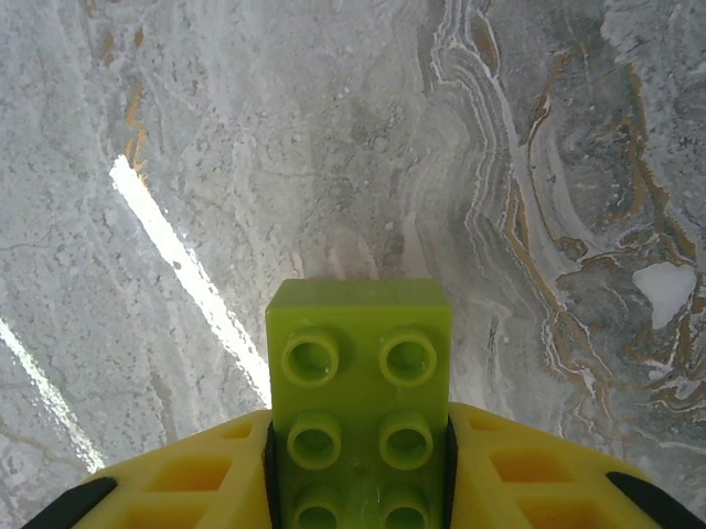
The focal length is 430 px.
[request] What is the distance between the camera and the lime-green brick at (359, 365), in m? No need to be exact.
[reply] 0.08
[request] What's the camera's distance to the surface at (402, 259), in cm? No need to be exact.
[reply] 13
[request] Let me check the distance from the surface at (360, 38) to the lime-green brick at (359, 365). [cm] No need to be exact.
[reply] 9
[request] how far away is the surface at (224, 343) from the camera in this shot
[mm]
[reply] 141
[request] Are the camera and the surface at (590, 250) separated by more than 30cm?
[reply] No.
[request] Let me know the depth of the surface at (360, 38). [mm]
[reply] 119
